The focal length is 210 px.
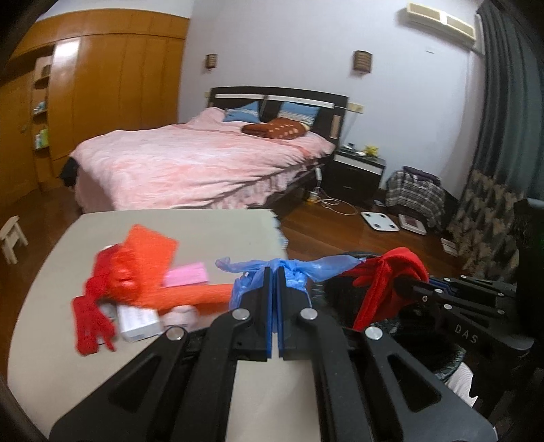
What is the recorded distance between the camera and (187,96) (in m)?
2.859

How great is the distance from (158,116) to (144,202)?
10.476ft

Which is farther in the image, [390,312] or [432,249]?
[432,249]

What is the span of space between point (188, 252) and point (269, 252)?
163mm

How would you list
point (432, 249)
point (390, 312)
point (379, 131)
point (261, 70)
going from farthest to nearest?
point (261, 70), point (379, 131), point (432, 249), point (390, 312)

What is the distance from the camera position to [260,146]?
1.272 metres

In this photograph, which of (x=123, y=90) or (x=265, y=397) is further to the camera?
(x=123, y=90)

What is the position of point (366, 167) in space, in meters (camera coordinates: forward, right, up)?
(1.707, 0.830, 0.505)

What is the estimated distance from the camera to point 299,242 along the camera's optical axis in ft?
4.339

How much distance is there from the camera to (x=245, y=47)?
206.3cm

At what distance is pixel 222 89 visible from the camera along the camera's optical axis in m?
2.470

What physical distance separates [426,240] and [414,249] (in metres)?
0.299

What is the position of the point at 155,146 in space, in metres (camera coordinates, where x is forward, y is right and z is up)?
(1.042, -0.702, 0.457)

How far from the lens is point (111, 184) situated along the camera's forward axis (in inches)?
23.47

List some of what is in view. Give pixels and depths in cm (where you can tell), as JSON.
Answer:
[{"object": "crumpled blue plastic bag", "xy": [292, 269], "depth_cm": 14.1}, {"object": "beige table", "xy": [68, 340]}, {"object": "white box", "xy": [139, 320], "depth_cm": 21.1}, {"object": "red glove", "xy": [88, 316]}, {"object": "plaid bag", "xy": [415, 197], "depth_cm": 165.6}, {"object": "nightstand", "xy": [357, 170], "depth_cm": 175.8}]

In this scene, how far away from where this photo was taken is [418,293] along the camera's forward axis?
5.45 inches

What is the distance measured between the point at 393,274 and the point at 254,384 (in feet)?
0.658

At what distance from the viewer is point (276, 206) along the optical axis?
1.290 m
